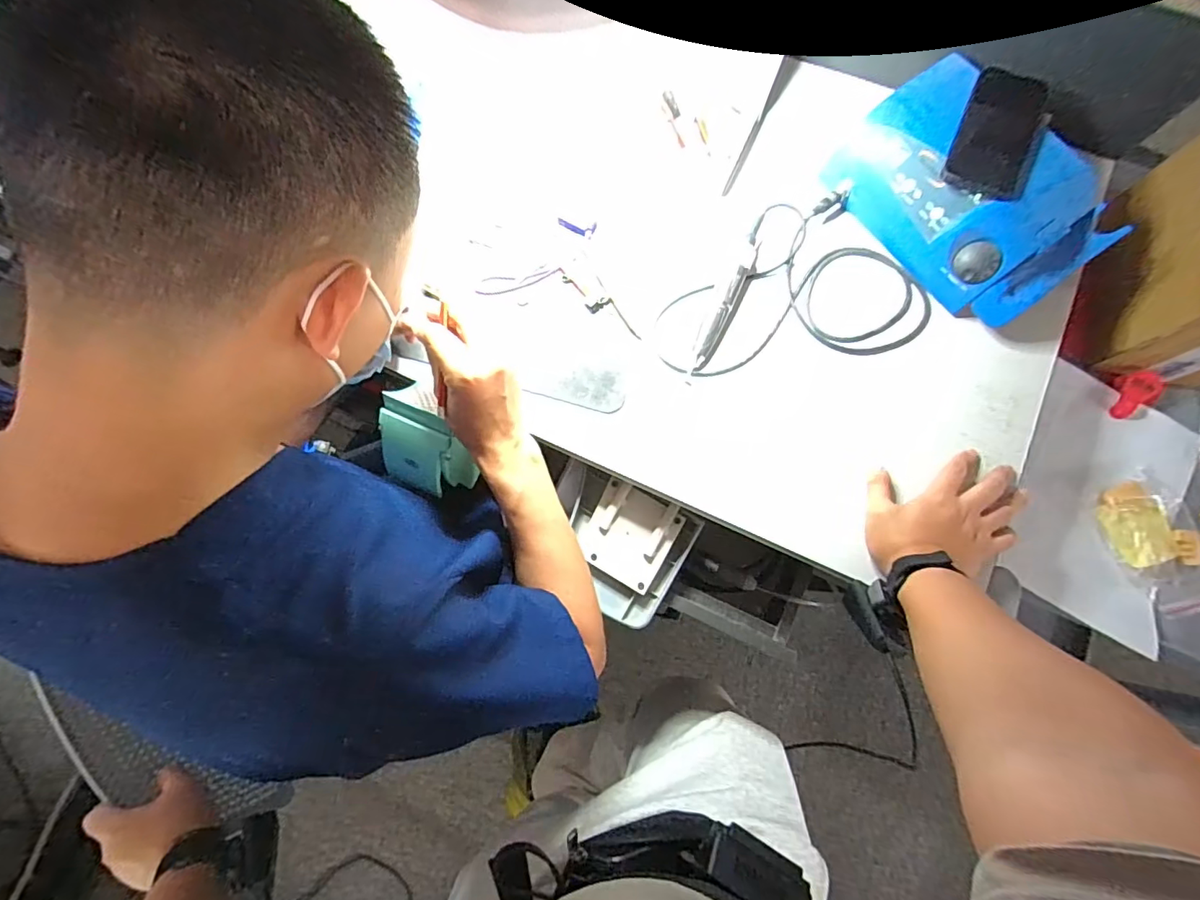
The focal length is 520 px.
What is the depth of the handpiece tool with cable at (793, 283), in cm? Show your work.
Opposite edges: (644, 341), (932, 299)
Actual size ≈ 33.0 cm
Size in the image = √((932 − 644)² + (341 − 299)²) = 291 px
Depth = focal length × actual size ÷ size in the image = 520 × 33.0 ÷ 291 = 59.0 cm
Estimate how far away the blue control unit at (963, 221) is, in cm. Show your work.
Opposite edges: (882, 99), (1062, 281)
Actual size ≈ 28.7 cm
Size in the image = √((1062 − 882)² + (281 − 99)²) = 256 px
Depth = focal length × actual size ÷ size in the image = 520 × 28.7 ÷ 256 = 58.3 cm
